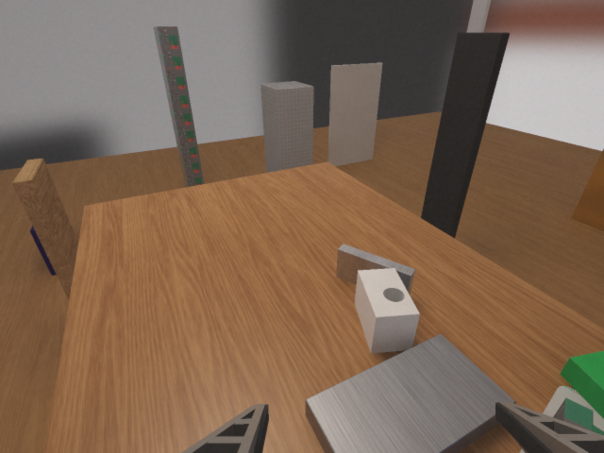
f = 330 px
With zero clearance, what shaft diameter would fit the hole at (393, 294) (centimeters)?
2.7
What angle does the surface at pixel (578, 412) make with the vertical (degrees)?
90
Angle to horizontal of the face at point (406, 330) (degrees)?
90
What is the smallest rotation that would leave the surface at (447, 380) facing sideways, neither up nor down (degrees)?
90
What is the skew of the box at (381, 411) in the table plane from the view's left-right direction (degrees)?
27
